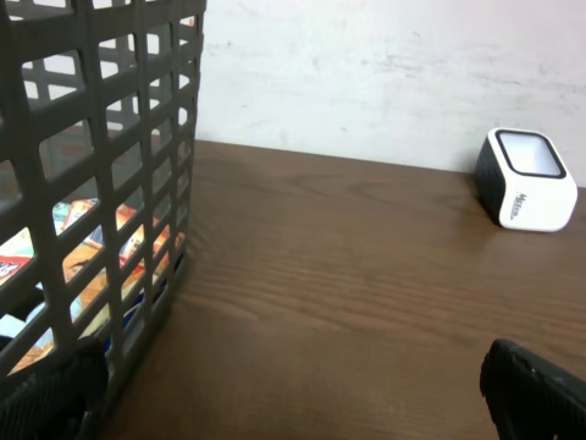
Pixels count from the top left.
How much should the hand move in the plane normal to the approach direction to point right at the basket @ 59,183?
It's 7.3 centimeters to the left and 2.8 centimeters up.
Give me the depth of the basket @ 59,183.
Somewhere near 12.5 centimeters.
